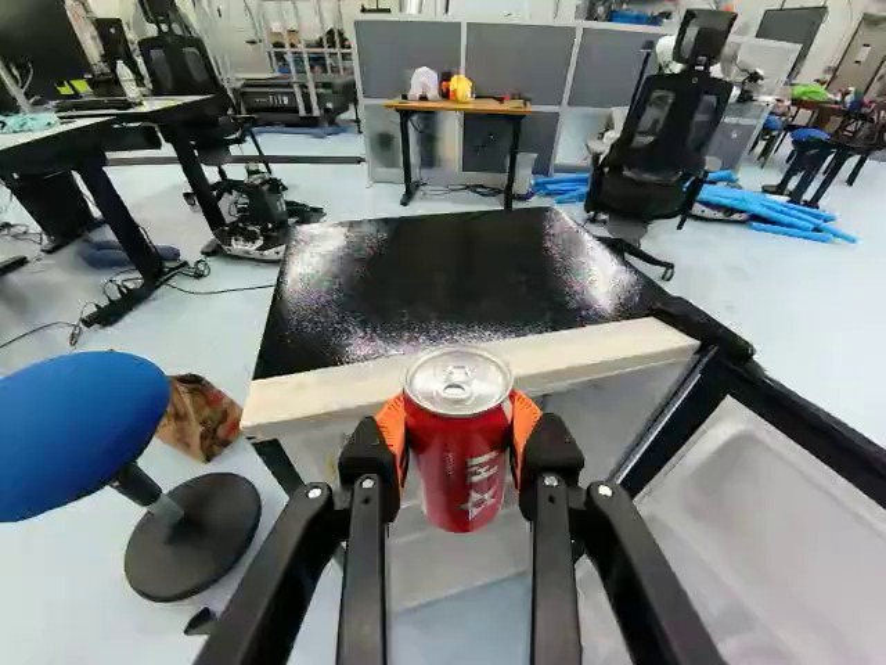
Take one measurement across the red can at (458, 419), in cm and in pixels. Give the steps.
True size ≈ 11.2 cm
Edge pixels: (458, 348), (458, 531)
Size in pixels = 531 − 348 = 183 px
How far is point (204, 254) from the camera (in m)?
2.031
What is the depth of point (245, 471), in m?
1.024
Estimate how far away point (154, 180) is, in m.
3.114
